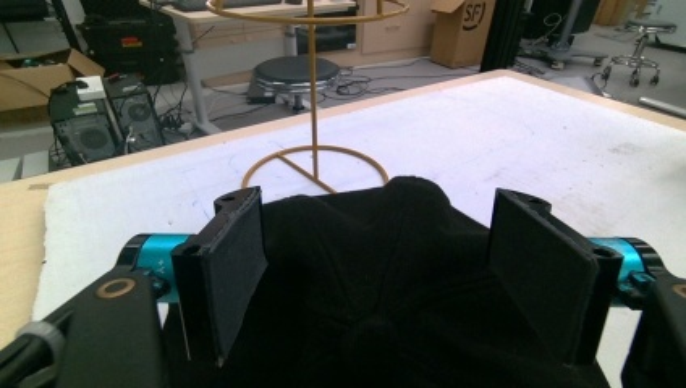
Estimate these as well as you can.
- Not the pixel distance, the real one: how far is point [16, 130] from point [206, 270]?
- Somewhere around 257.6 cm.
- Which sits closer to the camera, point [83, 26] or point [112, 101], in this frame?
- The closer one is point [112, 101].
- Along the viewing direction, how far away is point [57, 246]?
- Close to 30.5 cm.
